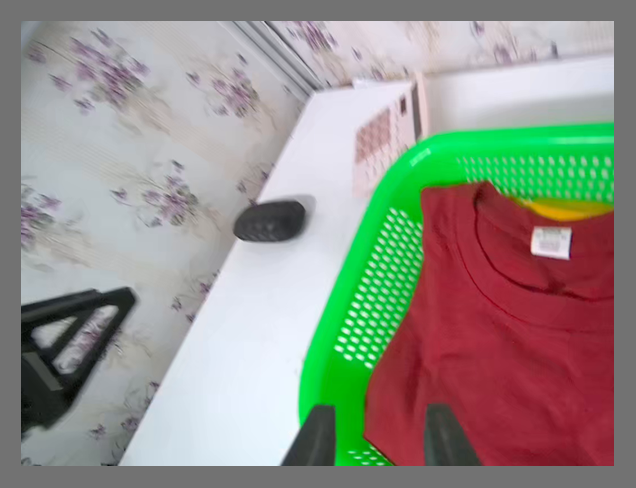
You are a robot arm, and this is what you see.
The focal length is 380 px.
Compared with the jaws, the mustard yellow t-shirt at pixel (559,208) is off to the right.
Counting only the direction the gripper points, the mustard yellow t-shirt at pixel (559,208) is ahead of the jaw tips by 8.1 inches.
